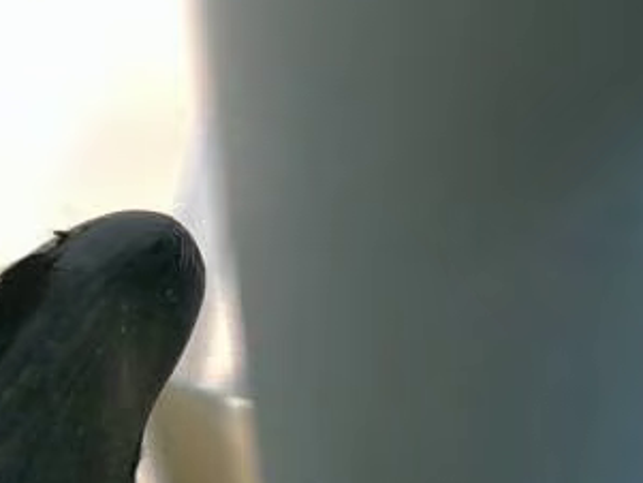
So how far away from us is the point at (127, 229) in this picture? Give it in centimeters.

8.8 cm

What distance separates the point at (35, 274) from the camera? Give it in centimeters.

7.1 cm

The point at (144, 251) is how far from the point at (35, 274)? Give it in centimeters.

1.2 cm

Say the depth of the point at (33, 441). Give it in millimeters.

66 mm

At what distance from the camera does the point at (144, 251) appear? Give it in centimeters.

8.1 cm

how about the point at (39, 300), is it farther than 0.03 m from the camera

yes

